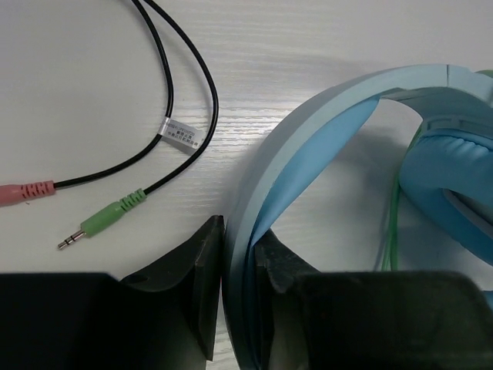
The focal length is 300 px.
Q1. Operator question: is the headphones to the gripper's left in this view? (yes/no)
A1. No

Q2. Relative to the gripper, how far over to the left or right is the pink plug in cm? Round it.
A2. Measured left/right from the fingertips, the pink plug sits 10 centimeters to the left.

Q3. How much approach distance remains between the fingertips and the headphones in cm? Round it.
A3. The approach-axis offset between the TCP and the headphones is 2 centimeters.

